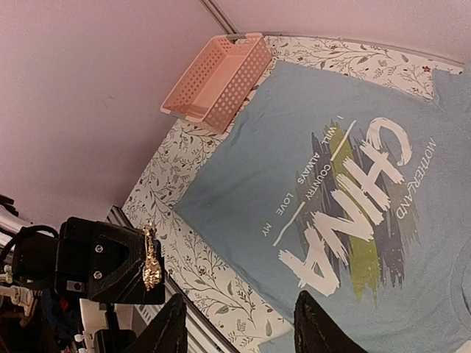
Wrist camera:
**Question:** how much left or right till im lined up with the T-shirt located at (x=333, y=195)
Measure in cm. Round it.
**Answer:** 17 cm right

**Question:** The T-shirt is how far from the camera? Measure in cm. Round it.
**Answer:** 41 cm

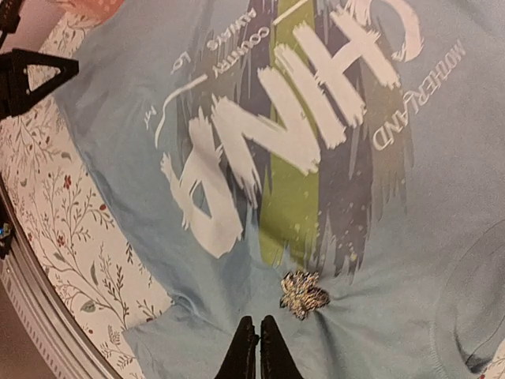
**Question:** how much left or right till im lined up with the tiny pale-gold glittery brooch located at (x=302, y=298)
Measure in cm. Round it.
**Answer:** 4 cm right

**Question:** The light blue T-shirt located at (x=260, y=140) is how far from the camera? Measure in cm. Round it.
**Answer:** 22 cm

